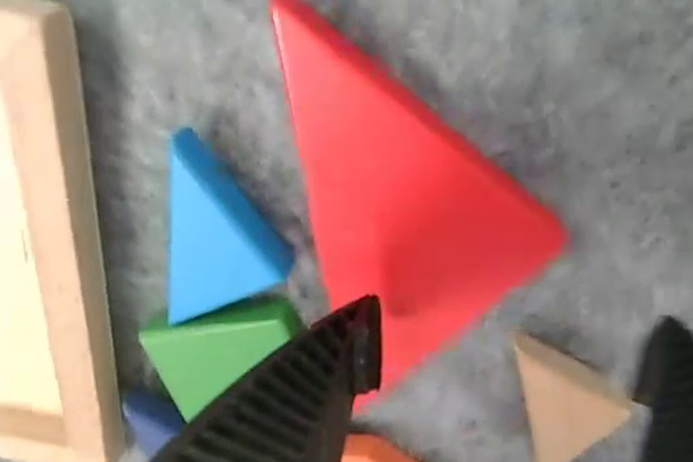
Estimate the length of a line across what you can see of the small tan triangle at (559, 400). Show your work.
True size: about 2.3 cm
Edges: (525, 407), (621, 389)
Apparent size = sqrt((621 - 525)^2 + (407 - 389)^2) = 98 px
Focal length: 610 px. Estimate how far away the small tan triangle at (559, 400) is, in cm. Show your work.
Distance = focal length * true size / apparent size = 610 * 2.3 / 98 = 14.3 cm
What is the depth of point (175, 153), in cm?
11.1
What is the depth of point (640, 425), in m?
0.152
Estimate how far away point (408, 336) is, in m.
0.133
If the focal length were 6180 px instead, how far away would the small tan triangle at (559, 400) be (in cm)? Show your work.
Distance = focal length * true size / apparent size = 6180 * 2.3 / 98 = 145.0 cm
